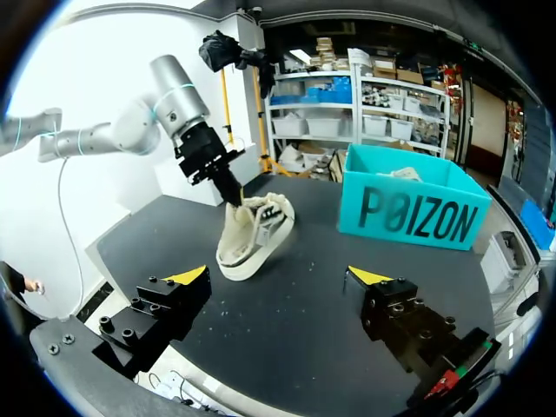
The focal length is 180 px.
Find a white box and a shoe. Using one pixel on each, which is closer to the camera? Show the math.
White box: pixel (375, 123), depth ≈ 175.6 cm
Shoe: pixel (257, 225), depth ≈ 34.4 cm
Compare the depths: 34.4 < 175.6
Answer: shoe
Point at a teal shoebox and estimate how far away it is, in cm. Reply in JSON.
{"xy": [402, 200], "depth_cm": 31.6}
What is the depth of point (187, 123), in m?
0.280
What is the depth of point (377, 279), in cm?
8.3
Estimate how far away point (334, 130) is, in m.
2.039
